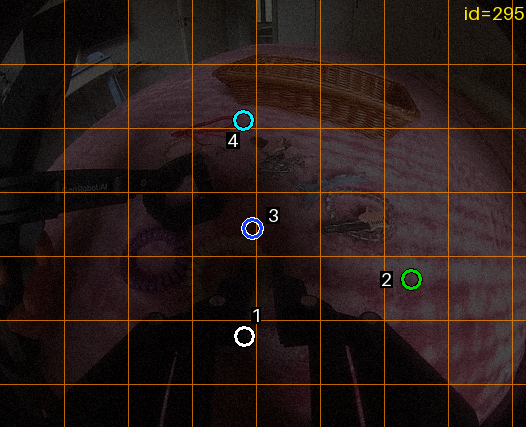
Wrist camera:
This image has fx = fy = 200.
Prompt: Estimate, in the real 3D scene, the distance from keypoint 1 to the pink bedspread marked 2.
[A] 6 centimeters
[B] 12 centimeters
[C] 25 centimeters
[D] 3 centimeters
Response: [B] 12 centimeters

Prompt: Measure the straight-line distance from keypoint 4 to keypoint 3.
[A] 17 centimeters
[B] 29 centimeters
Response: [A] 17 centimeters

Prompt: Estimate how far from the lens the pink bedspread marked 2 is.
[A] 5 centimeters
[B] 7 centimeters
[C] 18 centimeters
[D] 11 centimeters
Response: [D] 11 centimeters

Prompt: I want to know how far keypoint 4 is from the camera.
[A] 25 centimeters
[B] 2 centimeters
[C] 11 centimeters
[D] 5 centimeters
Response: [A] 25 centimeters

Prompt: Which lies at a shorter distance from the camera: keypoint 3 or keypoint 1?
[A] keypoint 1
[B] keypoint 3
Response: [A] keypoint 1

